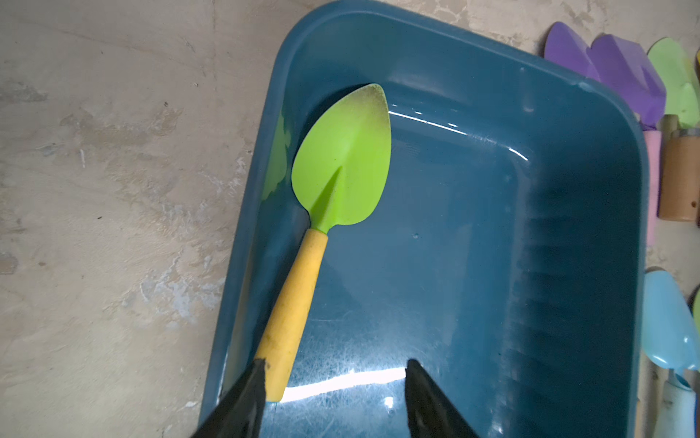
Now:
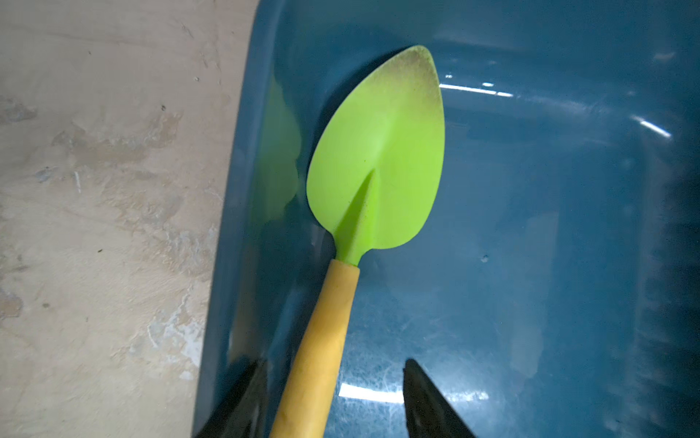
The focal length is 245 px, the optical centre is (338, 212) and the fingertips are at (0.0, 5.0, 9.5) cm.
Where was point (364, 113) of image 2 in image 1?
[336, 125]
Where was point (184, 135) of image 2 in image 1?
[183, 128]
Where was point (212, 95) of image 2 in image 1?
[208, 98]
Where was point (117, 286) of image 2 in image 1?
[114, 248]
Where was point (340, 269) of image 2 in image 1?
[314, 235]
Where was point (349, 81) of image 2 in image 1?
[325, 102]
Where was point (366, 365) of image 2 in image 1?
[328, 312]
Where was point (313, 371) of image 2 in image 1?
[292, 304]
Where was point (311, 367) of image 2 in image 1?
[291, 301]
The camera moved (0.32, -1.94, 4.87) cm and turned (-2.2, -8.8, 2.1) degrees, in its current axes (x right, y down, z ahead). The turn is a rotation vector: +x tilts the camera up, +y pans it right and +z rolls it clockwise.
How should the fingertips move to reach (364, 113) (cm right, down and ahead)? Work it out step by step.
Match in image 1: (336, 125)
Lens distortion: small
Corrected for the turn = (336, 125) rotated by (2.2, 8.8, -2.1) degrees = (371, 113)
Parallax in x = 371 − 364 = 7 px, too small to triangulate
Depth ≈ 12.2 cm
Right of the camera ≈ 1.3 cm
Down from the camera ≈ -4.6 cm
Offset = (right, down, depth) − fingertips = (1.3, -4.6, 12.2) − (0.0, 5.0, 9.5) = (1.3, -9.6, 2.7) cm
Is that point where the fingertips would close? no
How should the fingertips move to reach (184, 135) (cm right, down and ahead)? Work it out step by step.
Match in image 1: (183, 128)
Lens distortion: small
Corrected for the turn = (183, 128) rotated by (2.2, 8.8, -2.1) degrees = (227, 129)
Parallax in x = 227 − 184 = 43 px
Pixels from centre = 227 − 338 = -111 px
Depth = (focal length × move right − pixels from centre × move ahead) ÷ parallax = (245 × 0.32 − (-111) × 4.87) ÷ 43 = (78.4 − (-540.57)) ÷ 43 = 618.97 ÷ 43 = 14.4 cm
Right of the camera ≈ -9.1 cm
Down from the camera ≈ -4.2 cm
Offset = (right, down, depth) − fingertips = (-9.1, -4.2, 14.4) − (0.0, 5.0, 9.5) = (-9.1, -9.2, 4.9) cm
Is that point where the fingertips would close? no
